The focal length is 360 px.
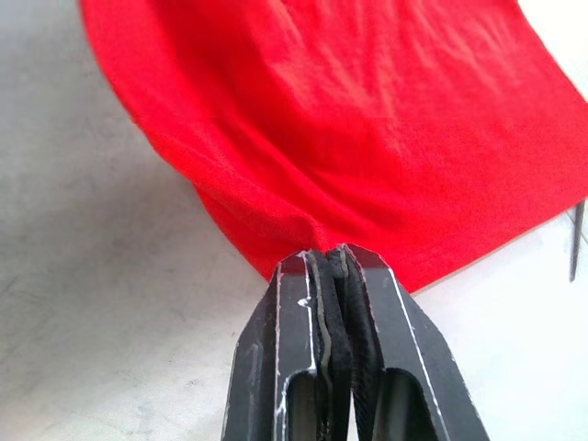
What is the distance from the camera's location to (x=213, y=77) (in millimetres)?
170

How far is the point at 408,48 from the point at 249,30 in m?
0.114

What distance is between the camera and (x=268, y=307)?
6.7cm

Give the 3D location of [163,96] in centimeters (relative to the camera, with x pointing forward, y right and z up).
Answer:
(15.7, -5.7, 5.4)

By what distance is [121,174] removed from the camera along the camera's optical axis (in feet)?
0.516

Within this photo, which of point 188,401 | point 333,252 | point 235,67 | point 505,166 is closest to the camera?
point 333,252

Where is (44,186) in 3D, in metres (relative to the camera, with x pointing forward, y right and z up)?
(0.147, -0.104, 0.013)

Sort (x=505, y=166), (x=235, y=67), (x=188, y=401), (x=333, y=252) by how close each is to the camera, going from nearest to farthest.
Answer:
(x=333, y=252) → (x=188, y=401) → (x=235, y=67) → (x=505, y=166)

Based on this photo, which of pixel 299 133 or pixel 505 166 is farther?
pixel 505 166

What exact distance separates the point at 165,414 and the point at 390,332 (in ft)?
0.367

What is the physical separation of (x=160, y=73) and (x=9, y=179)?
76mm

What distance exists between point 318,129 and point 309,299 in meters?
0.124

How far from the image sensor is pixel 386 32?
8.81 inches

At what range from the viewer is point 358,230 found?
16.9 centimetres

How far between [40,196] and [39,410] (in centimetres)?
8.1

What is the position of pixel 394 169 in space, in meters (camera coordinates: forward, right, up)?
(0.188, 0.053, 0.026)

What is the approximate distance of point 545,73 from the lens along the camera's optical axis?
27.5 centimetres

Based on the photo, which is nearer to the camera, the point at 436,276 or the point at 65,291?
the point at 65,291

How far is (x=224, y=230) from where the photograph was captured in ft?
0.521

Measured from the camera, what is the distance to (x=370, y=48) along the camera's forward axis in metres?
0.209

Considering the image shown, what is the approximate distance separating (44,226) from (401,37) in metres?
0.227

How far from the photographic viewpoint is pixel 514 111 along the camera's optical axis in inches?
9.82

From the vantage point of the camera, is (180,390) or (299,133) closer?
(180,390)
